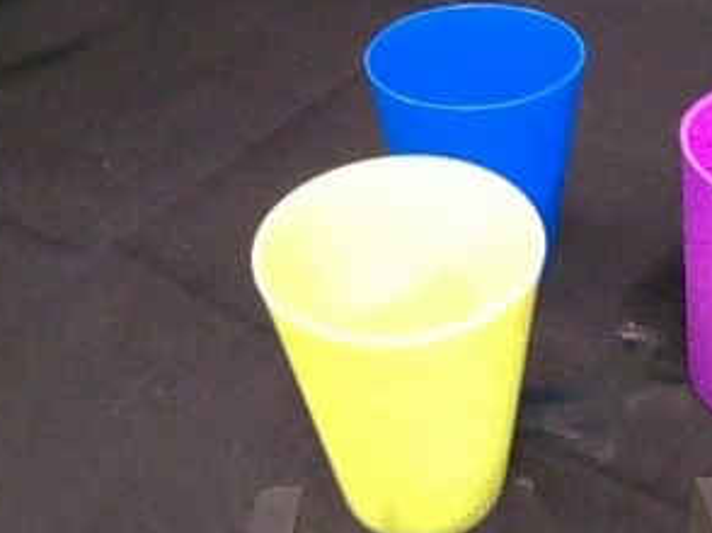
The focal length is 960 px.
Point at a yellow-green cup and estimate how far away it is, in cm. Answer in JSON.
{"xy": [398, 265], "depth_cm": 24.1}
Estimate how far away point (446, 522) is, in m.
0.236
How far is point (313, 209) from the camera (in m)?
0.224
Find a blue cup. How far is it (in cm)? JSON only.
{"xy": [473, 83], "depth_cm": 31.5}
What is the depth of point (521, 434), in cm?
26.8
